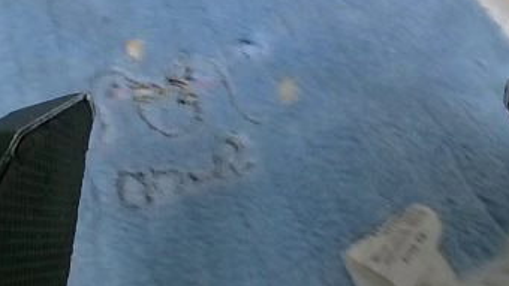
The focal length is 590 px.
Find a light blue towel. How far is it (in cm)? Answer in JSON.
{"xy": [295, 62], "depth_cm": 17.2}
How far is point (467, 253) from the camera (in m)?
0.134
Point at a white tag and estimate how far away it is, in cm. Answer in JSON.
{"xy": [397, 264], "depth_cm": 13.3}
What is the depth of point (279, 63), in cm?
17.2
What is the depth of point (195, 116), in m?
0.158
